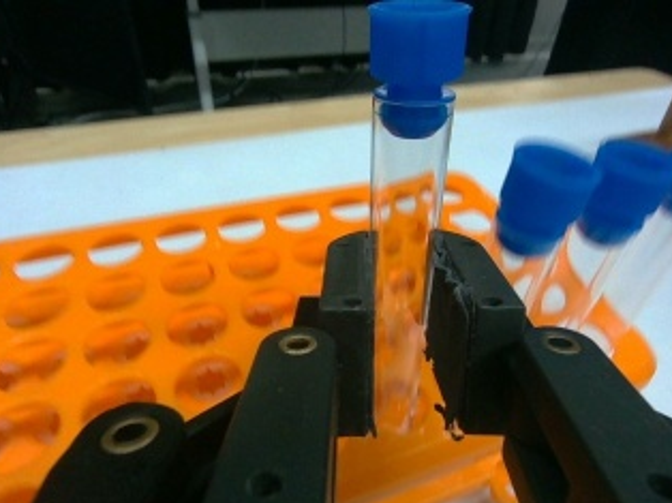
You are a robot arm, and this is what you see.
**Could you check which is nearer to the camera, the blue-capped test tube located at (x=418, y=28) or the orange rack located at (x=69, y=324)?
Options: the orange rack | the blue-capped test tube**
the blue-capped test tube

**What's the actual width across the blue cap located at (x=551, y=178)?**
15 millimeters

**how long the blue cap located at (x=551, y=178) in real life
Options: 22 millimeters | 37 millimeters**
22 millimeters

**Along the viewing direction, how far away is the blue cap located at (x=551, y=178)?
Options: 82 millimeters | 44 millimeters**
82 millimeters

